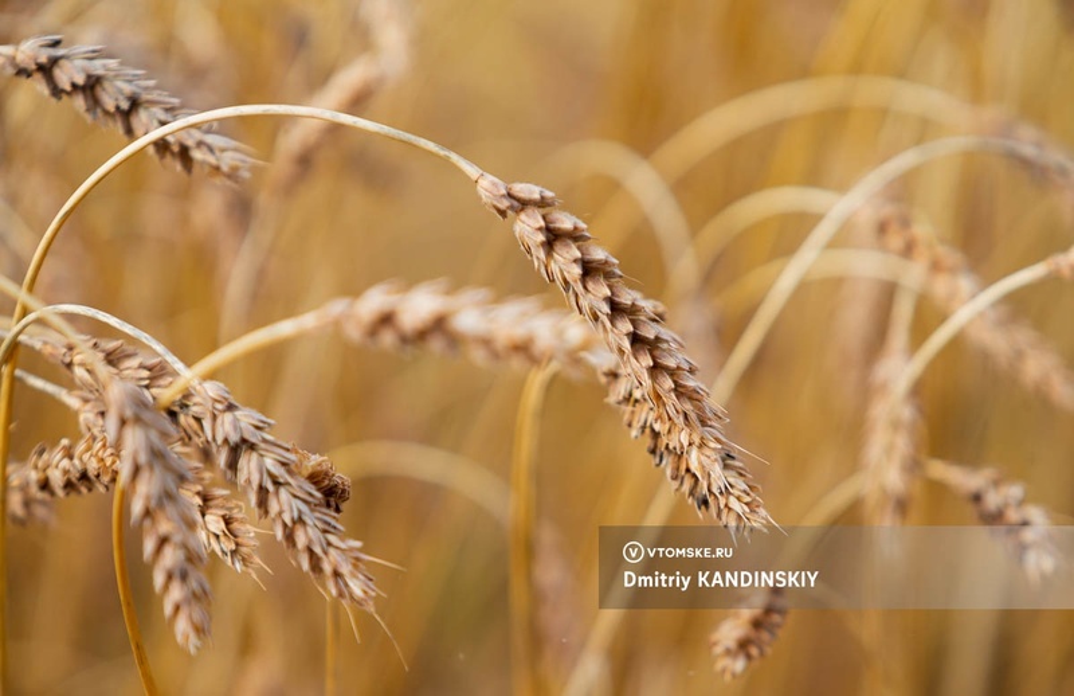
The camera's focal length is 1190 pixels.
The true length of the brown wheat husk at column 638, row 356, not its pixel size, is 8 cm.
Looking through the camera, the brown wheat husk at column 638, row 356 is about 23 cm away.
